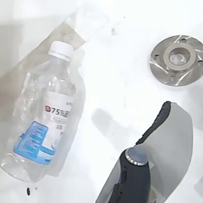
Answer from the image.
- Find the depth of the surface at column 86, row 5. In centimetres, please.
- 30.7 cm.
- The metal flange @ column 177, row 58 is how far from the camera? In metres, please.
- 0.260 m.
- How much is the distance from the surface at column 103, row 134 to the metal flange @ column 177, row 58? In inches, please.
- 4.8 in.
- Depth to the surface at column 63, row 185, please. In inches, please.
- 11.6 in.
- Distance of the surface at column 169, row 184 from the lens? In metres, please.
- 0.096 m.
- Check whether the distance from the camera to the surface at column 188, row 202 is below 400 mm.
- Yes.
